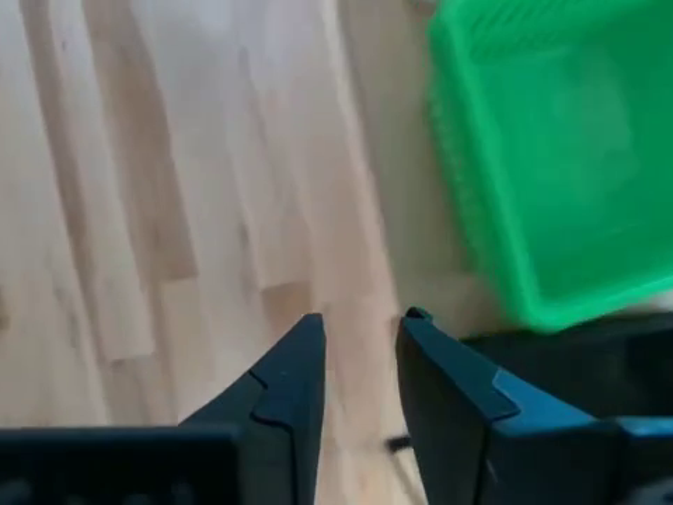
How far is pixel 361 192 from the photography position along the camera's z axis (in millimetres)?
366

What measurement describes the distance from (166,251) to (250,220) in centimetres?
6.8

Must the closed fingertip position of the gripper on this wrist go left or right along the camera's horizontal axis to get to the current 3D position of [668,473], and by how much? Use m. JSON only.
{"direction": "right", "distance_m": 0.019}

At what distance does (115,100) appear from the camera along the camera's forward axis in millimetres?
339

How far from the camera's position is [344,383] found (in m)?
0.363

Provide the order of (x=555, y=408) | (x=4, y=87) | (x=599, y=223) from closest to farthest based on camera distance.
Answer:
(x=555, y=408) → (x=599, y=223) → (x=4, y=87)

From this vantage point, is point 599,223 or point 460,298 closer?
point 599,223

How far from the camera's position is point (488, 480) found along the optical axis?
62 millimetres

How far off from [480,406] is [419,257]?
12.25 inches

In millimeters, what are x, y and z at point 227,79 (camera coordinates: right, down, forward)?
(-85, -135, 352)

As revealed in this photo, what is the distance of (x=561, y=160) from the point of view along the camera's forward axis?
9.11 inches

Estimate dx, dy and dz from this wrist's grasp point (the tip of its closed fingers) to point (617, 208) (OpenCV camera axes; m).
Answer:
(0.135, -0.041, 0.123)

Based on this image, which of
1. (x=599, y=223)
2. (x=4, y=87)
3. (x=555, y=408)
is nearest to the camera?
(x=555, y=408)

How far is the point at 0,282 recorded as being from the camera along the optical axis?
0.327 meters

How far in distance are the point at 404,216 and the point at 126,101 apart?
23.4 cm

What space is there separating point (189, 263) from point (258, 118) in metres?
0.125

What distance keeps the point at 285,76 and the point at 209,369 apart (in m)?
0.237

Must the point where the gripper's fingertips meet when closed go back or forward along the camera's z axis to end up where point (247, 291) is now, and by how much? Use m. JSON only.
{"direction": "forward", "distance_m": 0.243}

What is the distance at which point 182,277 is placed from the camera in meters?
0.346

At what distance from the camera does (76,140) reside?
0.335 m

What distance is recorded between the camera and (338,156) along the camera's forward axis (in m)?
0.364

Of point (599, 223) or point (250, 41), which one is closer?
point (599, 223)

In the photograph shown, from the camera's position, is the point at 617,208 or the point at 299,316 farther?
the point at 299,316

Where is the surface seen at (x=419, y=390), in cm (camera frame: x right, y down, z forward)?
(1.6, 2.7, 8.8)

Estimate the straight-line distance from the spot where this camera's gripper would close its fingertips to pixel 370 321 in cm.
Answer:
26.0

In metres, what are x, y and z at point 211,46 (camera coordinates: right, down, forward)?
(-0.098, -0.160, 0.350)
